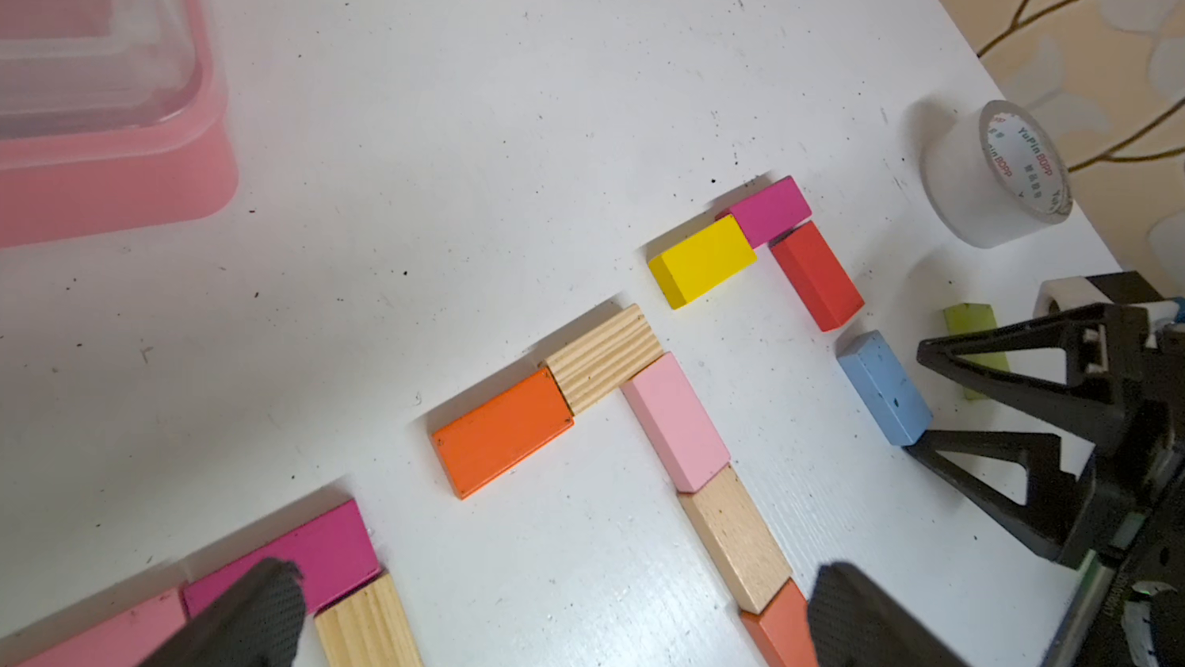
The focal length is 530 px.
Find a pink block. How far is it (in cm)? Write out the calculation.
Location: (670, 412)
Opposite edges: (650, 439), (705, 409)
Size in the image = sqrt((705 - 650)**2 + (439 - 409)**2) = 63 px
Actual size ~ 3.2 cm
Depth = focal length * actual size / size in the image = 530 * 3.2 / 63 = 26.9 cm
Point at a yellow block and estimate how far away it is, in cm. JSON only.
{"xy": [712, 253], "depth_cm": 30.3}
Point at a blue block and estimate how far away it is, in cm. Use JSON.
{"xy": [892, 398], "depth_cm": 32.1}
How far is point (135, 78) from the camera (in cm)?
15.9
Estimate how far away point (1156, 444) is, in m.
0.239
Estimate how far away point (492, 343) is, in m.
0.260
